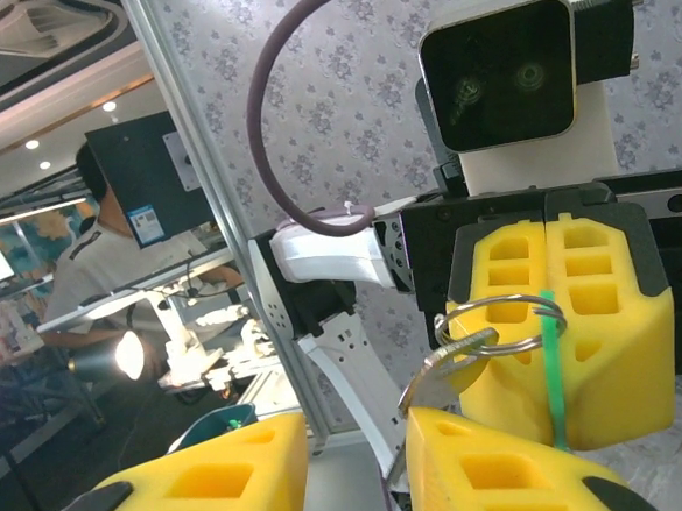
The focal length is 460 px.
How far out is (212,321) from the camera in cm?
133.1

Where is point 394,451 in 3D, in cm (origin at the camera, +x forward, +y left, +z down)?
(47.8, -5.7, 20.8)

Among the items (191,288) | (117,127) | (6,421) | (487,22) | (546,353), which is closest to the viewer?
(546,353)

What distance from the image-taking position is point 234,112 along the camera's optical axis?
29.32 inches

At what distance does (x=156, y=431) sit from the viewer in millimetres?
2920

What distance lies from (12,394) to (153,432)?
1030 mm

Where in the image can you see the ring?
(501, 321)

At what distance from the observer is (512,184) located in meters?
0.16

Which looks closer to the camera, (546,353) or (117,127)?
(546,353)

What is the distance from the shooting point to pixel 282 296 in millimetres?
477

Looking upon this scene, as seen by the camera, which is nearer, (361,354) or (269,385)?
(361,354)

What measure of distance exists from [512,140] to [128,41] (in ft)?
15.40

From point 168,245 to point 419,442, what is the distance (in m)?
0.93

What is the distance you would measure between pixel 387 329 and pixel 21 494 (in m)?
3.04

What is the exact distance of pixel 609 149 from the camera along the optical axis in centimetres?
15.3

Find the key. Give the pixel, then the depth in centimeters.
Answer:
(449,369), 10.0 centimeters

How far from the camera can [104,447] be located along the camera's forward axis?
9.649 feet

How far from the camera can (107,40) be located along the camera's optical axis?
3831 millimetres

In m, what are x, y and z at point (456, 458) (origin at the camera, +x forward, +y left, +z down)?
(0.069, -0.018, 0.031)
